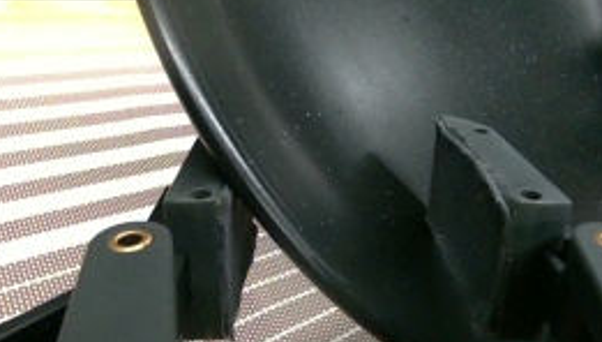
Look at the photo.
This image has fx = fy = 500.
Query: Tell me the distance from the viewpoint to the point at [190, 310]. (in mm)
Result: ~76 mm
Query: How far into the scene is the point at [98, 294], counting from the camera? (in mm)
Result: ~59 mm
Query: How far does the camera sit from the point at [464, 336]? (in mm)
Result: ~91 mm
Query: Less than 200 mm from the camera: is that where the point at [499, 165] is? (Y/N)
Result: Y
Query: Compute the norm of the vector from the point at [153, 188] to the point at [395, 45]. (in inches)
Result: ~6.6 in
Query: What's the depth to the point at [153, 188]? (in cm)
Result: ~25.7 cm
